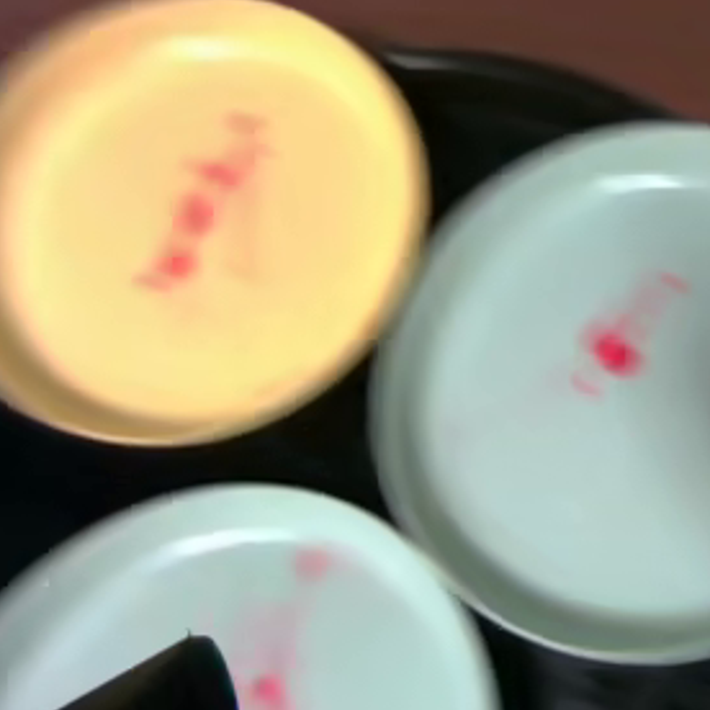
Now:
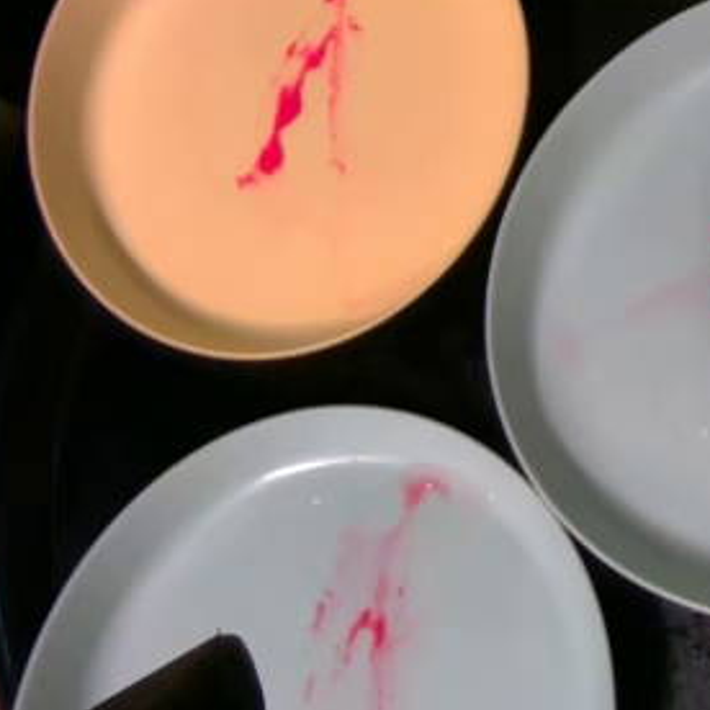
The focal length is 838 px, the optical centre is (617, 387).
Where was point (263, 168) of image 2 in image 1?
[174, 273]
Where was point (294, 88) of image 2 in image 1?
[212, 203]
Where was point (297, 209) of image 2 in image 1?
[203, 308]
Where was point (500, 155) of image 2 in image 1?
[391, 264]
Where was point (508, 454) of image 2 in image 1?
[400, 525]
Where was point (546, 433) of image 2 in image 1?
[434, 505]
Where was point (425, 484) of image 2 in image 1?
[321, 559]
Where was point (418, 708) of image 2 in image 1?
out of view
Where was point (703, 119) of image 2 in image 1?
[571, 239]
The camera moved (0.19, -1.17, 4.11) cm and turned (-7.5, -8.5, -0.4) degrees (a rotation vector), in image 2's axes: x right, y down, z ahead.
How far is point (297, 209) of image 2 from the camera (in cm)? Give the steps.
Match in image 1: (203, 308)
Lens distortion: small
Without the rotation = (203, 308) rotated by (7.5, 8.5, 0.4) degrees = (342, 201)
Parallax in x = 342 - 297 = 45 px
Pixels from centre = 342 - 617 = -275 px
Depth = (focal length · move right - pixels from centre · move ahead) / parallax = (838 · 0.19 - (-275) · 4.11) / 45 = (159.22 - (-1130.25)) / 45 = 1289.47 / 45 = 28.7 cm
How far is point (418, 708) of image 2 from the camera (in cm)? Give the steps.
Match in image 1: out of view, so can't triangulate
Estimated depth ≈ 24.8 cm
